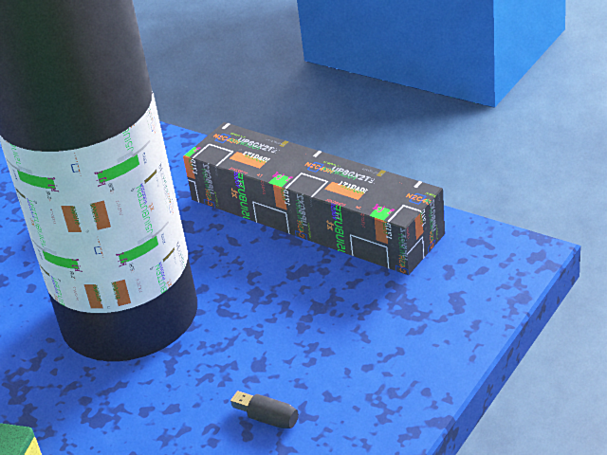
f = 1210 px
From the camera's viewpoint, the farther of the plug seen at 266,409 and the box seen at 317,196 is the box.
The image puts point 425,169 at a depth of 77.6 inches.
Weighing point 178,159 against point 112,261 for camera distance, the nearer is point 112,261.
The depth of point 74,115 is 24.6 inches.
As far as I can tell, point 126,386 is 28.1 inches from the camera.
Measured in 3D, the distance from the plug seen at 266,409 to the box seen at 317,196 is 6.4 inches.
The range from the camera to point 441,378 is 27.2 inches.
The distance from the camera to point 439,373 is 27.3 inches.
